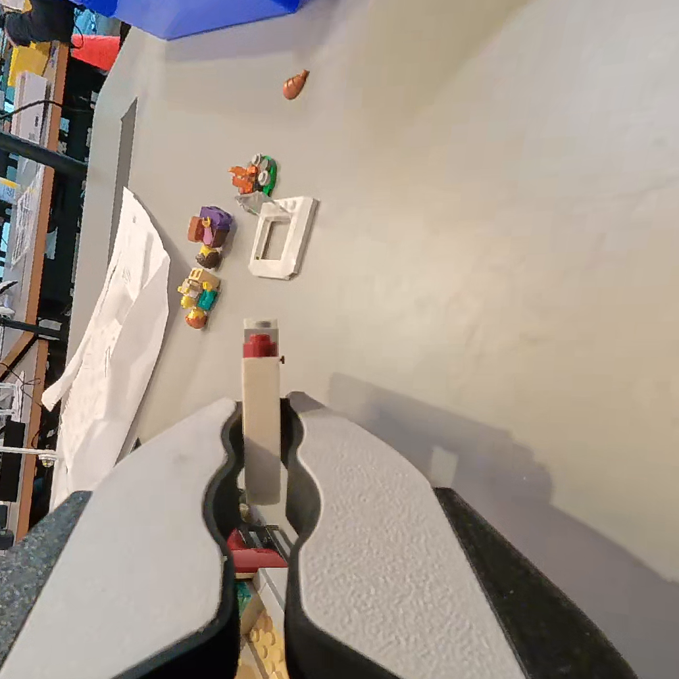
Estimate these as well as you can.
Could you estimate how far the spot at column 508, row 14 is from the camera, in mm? about 221 mm
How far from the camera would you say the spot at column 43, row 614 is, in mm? about 60 mm
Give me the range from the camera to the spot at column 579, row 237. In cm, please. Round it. about 18 cm
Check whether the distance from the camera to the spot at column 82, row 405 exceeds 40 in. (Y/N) N
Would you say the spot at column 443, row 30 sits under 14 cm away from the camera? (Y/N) N
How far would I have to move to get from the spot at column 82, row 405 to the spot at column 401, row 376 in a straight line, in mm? about 410 mm
